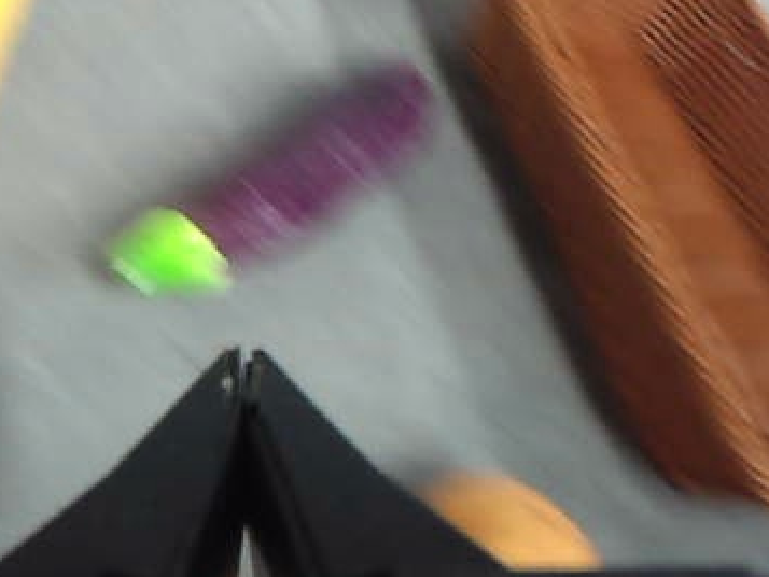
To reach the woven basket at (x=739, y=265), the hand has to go right.
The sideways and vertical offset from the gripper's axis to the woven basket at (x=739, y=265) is 24.0 centimetres right and 13.0 centimetres down.
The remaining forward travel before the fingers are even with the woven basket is 31.5 centimetres.
